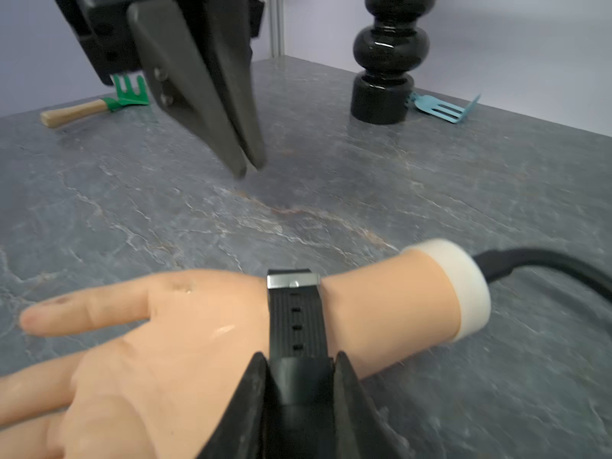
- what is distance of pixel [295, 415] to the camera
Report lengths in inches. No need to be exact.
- Approximately 3 inches.
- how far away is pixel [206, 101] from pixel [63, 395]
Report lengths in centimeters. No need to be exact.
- Straight line: 13 centimeters.
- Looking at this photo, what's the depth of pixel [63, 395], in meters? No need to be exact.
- Approximately 0.10 meters.
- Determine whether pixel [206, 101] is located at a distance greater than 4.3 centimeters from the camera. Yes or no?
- Yes.
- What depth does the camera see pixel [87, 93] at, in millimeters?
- Close to 475 millimeters.
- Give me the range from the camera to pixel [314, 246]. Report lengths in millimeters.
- 217 millimeters or so.
